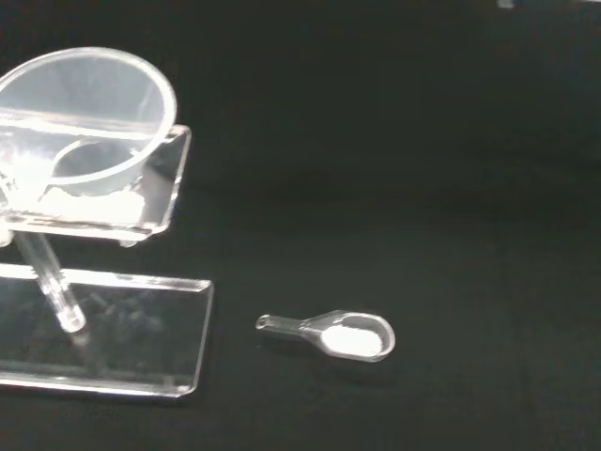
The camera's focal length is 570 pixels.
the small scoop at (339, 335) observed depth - 17.7 inches
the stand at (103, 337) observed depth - 17.4 inches
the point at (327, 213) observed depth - 21.1 inches
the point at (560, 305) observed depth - 19.3 inches
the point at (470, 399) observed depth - 17.0 inches
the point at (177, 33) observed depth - 27.4 inches
